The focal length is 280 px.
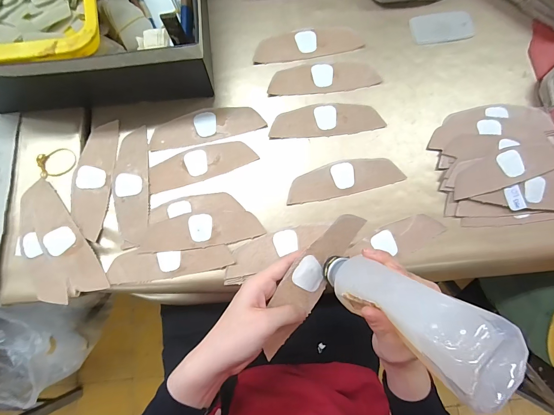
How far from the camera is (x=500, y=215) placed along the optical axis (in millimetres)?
417

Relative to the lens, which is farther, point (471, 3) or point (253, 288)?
point (471, 3)

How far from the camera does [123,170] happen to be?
16.48 inches

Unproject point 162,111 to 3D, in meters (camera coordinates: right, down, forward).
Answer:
(-0.178, -0.151, 0.442)

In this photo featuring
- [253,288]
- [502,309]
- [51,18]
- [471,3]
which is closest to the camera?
[253,288]

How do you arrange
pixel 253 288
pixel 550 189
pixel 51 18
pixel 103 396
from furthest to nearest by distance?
pixel 103 396
pixel 550 189
pixel 51 18
pixel 253 288

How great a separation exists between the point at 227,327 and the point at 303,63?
399 mm

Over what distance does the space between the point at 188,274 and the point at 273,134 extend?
0.244 m

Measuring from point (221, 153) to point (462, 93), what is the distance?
38.9cm

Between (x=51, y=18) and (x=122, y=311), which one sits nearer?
(x=51, y=18)

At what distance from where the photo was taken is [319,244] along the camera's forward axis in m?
0.301

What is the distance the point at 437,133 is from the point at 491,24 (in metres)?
0.212

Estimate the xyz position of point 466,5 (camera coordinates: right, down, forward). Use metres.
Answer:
(0.317, -0.340, 0.475)

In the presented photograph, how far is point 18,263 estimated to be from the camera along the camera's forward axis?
39.4 cm

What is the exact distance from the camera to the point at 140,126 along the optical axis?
1.433ft

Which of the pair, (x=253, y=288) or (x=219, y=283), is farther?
(x=219, y=283)

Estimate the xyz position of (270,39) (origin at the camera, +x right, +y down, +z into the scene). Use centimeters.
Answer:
(-1.1, -27.1, 45.7)

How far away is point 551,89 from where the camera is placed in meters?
0.433

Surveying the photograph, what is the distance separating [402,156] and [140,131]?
40.3 centimetres

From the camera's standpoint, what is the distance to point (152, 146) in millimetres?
432

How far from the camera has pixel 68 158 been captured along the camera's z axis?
41.9cm

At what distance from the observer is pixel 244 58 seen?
0.452 m

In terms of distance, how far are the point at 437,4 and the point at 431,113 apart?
198 mm
